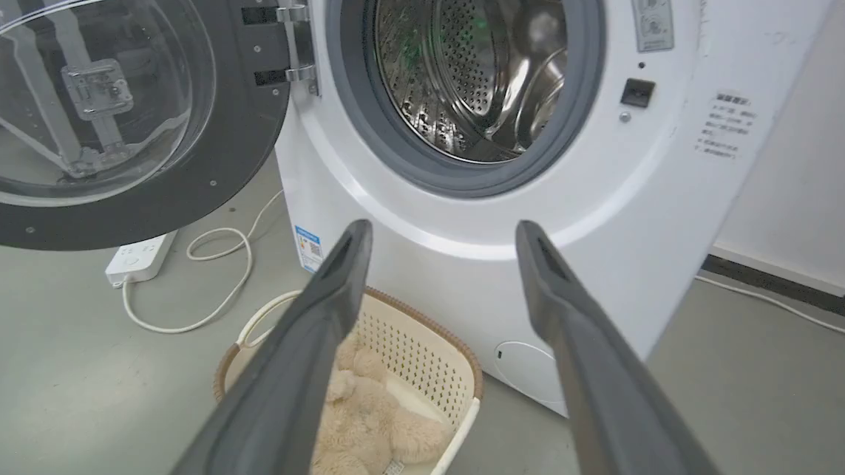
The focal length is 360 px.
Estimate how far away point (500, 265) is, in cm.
44.7
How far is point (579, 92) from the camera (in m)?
0.33
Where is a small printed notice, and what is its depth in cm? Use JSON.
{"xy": [728, 121], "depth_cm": 26.3}
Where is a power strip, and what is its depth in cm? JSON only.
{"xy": [137, 261], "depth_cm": 76.8}
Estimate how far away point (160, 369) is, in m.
0.59
